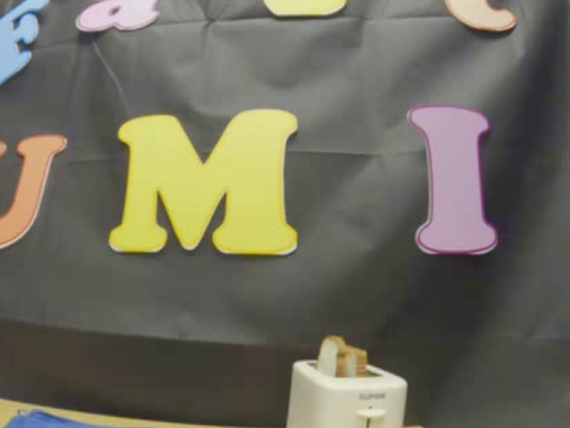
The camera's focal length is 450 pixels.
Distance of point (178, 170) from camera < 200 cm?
Yes.
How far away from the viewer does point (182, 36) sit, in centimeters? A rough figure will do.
93 cm.
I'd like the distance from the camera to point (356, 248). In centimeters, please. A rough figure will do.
74 cm.
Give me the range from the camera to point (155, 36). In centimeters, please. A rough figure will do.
93 cm.
